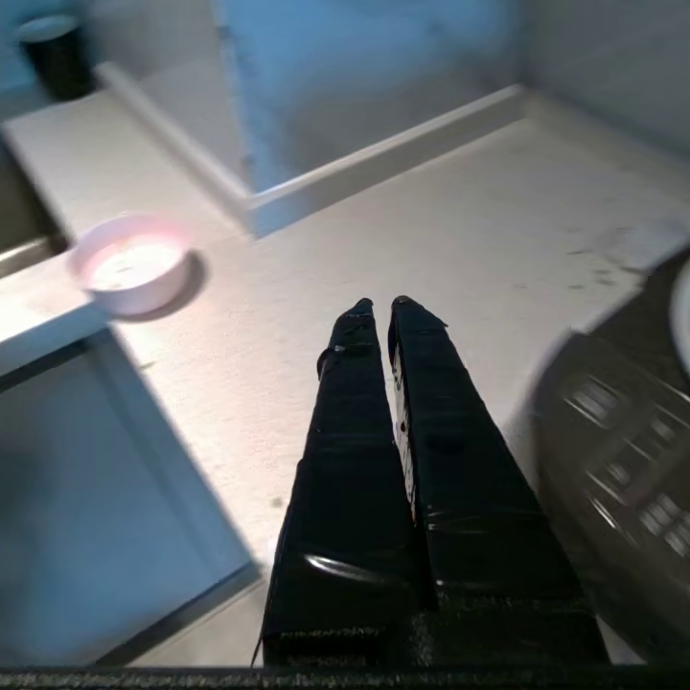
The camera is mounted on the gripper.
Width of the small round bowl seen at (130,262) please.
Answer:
11.8 cm
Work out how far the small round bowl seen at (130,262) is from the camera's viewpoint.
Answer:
66.0 cm
